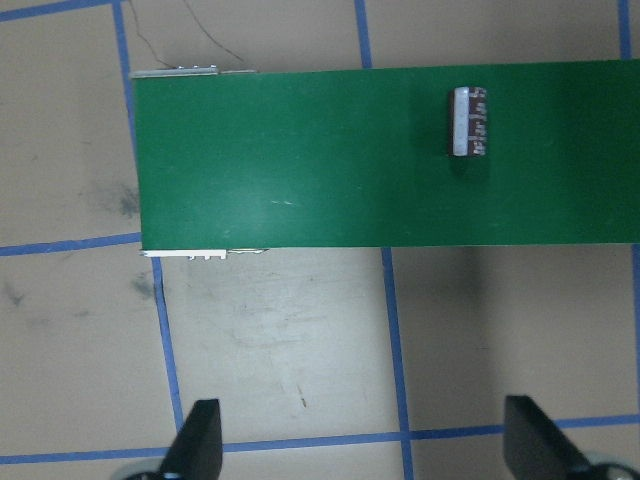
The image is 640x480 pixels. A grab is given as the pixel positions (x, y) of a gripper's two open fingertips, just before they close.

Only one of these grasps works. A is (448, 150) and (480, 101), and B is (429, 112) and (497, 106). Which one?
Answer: B

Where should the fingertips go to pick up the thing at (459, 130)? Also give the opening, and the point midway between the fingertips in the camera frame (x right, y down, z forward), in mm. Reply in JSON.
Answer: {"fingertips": [[435, 126], [493, 125]], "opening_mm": 47, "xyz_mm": [115, -93, 381]}

